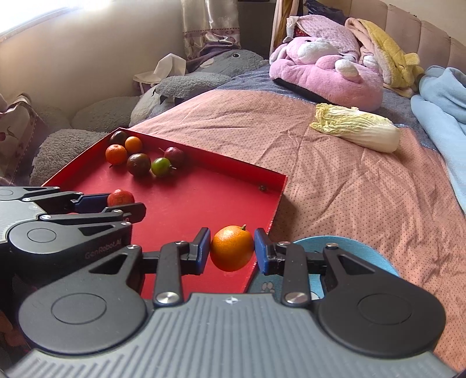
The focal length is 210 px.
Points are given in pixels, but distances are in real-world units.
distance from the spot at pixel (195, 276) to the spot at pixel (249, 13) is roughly 173 centimetres
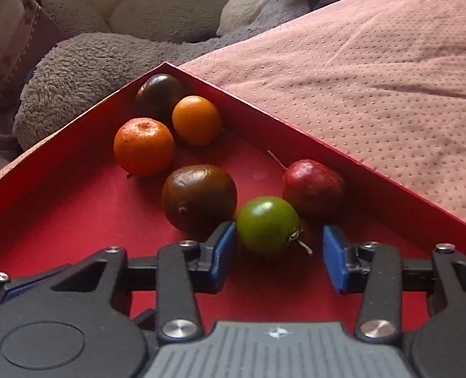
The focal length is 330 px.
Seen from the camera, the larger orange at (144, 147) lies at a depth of 20 centimetres.
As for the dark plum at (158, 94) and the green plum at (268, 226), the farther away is the dark plum.
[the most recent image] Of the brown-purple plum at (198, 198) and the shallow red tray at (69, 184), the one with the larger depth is the shallow red tray.
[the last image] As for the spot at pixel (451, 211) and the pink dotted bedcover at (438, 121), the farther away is the pink dotted bedcover at (438, 121).
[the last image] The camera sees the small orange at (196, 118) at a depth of 21 centimetres.
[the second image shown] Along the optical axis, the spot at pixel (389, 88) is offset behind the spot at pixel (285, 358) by 17 centimetres.
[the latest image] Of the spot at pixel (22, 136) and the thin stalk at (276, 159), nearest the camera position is the thin stalk at (276, 159).
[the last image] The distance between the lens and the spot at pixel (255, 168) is 21 centimetres.
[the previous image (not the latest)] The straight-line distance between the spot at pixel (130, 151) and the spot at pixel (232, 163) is 19 centimetres.
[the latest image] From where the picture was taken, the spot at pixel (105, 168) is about 23 centimetres away.
